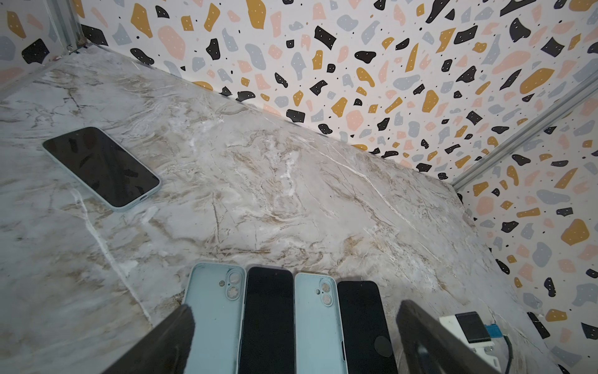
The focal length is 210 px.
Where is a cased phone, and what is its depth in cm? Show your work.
Position in the image: (102, 168)
Opposite edges: (62, 134), (143, 199)
Span in the image = √((143 - 62)² + (199 - 134)²) = 104 px
Physical span ≈ 15.7 cm
Depth = focal length · physical span / span in the image = 210 · 15.7 / 104 = 31.7 cm
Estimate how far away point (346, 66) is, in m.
0.53
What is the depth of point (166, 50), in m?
0.50
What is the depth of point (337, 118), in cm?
62.9
